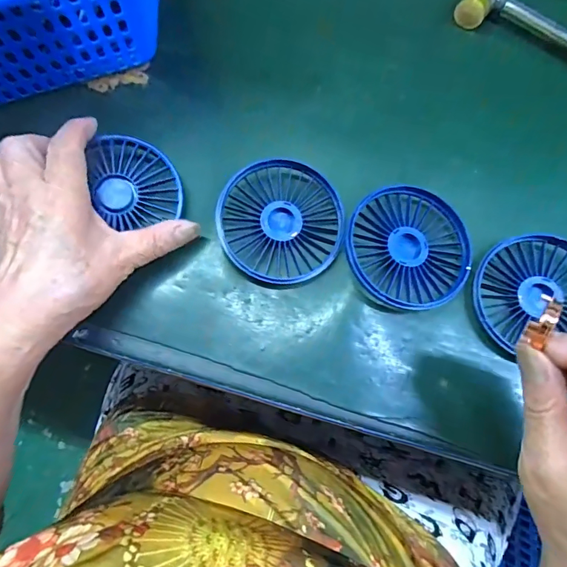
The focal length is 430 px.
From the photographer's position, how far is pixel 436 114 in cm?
34.2

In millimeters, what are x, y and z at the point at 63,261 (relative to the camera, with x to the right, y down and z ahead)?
(-125, -12, 243)

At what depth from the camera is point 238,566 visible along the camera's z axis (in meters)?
0.20

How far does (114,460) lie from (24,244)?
26.7 cm

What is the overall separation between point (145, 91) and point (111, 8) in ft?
0.23

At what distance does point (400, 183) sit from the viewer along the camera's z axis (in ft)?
1.04

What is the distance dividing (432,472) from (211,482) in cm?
34.4

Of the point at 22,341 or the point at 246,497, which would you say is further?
the point at 246,497

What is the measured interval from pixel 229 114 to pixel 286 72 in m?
0.06

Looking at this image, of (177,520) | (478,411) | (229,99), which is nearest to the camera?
(177,520)

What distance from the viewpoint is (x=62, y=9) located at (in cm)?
25.9

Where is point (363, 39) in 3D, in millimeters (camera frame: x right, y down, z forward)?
(69, -209, 366)

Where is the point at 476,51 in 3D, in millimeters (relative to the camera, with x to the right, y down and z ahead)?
(161, -193, 357)

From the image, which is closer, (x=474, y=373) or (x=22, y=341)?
(x=22, y=341)

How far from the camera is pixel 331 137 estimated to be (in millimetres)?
334

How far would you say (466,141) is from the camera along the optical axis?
33.7cm

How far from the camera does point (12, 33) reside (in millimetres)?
263

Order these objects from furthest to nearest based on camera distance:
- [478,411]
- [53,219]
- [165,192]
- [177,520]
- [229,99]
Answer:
[229,99] > [165,192] > [478,411] > [53,219] > [177,520]

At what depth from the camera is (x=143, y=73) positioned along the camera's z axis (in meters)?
0.34

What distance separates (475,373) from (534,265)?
8.8cm

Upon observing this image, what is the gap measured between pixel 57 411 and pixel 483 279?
3.084 ft

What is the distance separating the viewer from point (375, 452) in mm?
517

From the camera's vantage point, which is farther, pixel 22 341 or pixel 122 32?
pixel 122 32
